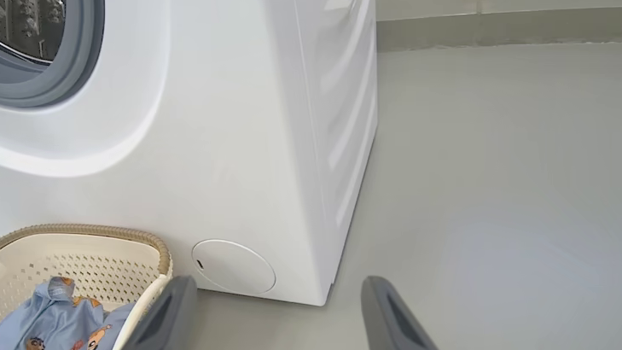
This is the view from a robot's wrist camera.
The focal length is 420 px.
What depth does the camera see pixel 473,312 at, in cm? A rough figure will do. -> 49
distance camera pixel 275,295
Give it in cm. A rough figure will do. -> 51
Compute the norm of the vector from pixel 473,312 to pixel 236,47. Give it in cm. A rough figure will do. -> 39
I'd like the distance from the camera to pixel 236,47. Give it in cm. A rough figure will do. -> 30
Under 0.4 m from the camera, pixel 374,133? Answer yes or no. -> no
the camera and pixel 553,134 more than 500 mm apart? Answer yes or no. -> yes
